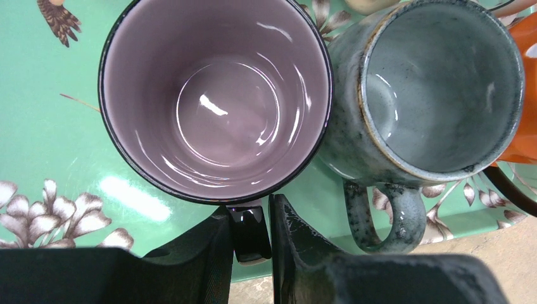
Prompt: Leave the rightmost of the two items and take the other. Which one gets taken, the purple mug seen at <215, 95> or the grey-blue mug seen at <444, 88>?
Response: the purple mug

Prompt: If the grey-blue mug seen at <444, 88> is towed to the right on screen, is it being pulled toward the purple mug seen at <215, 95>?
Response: no

